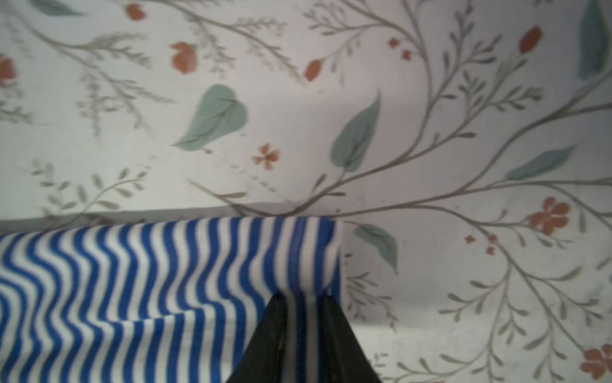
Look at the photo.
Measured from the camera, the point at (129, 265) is 9.4cm away.
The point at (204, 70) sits 8.7cm from the camera.
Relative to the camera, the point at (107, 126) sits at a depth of 9.1cm.
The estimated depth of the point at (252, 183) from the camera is 9.4cm.
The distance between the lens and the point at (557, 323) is 10.0cm.
